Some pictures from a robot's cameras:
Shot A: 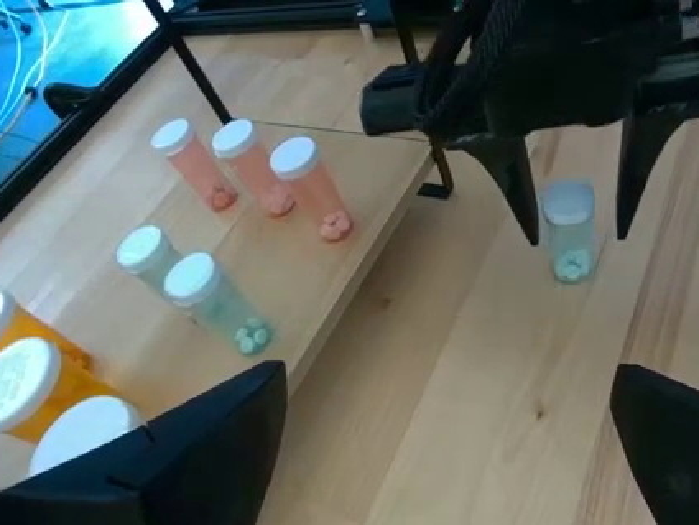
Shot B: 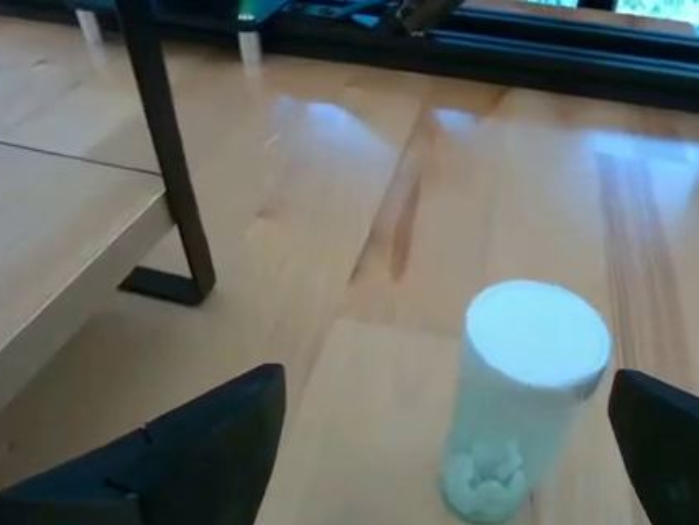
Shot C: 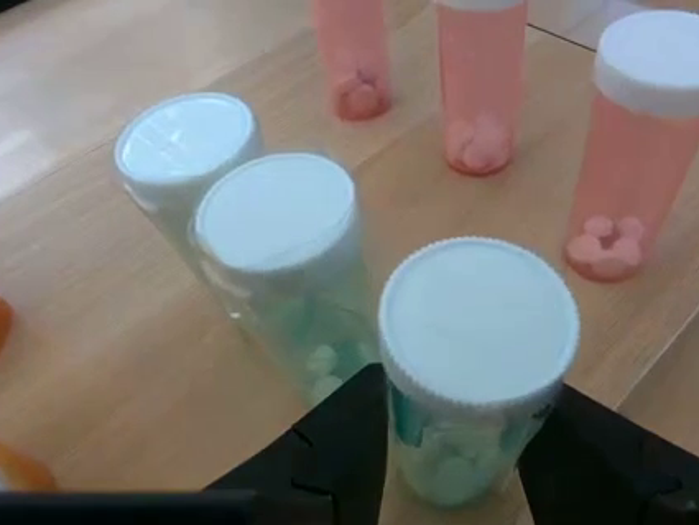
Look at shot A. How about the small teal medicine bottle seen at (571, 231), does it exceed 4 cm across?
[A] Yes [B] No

B

